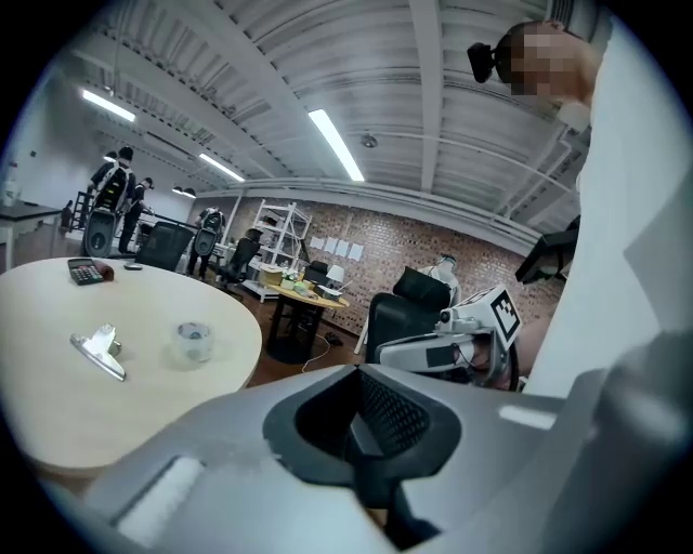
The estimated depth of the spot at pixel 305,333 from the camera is 2.25 metres.
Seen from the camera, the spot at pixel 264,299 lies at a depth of 2.95 metres.
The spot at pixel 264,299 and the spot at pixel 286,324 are 0.99 metres apart.
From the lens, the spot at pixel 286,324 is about 2.32 metres away.
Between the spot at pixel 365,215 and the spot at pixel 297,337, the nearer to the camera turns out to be the spot at pixel 297,337.
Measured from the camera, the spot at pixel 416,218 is 2.53 metres away.
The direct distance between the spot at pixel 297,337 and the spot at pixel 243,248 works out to 1.46 metres.
